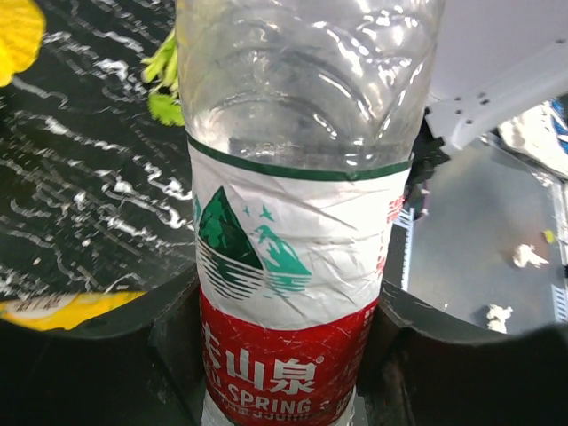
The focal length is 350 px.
depth diff the spot at pixel column 103, row 269 - the spot at pixel column 296, row 348:
303 millimeters.
estimated depth of the spot at pixel column 415, row 409:
69 millimeters.
the spot at pixel column 322, row 80 distance to camera:
64 millimeters.
distance from camera to the spot at pixel column 309, row 328:
79 millimeters.
3D dist the spot at pixel column 103, row 269 to the spot at pixel column 351, row 314:
374 millimeters.
